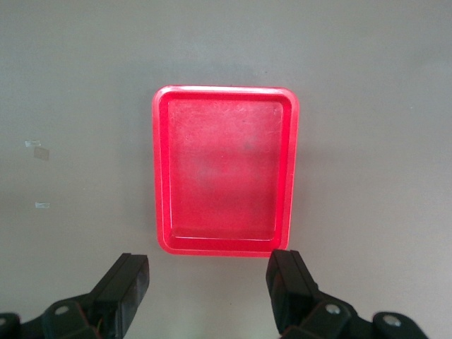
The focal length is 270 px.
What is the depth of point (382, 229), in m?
0.564
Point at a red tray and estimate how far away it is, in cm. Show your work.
Location: (224, 140)
Edge pixels: (222, 256), (226, 87)
Span in the image = √((226 - 222)² + (256 - 87)²) = 169 px
Real span ≈ 33.2 cm
Distance from the camera = focal length × real span / span in the image = 270 × 33.2 / 169 = 53.0 cm
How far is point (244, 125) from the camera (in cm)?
52.2
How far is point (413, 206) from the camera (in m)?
0.552
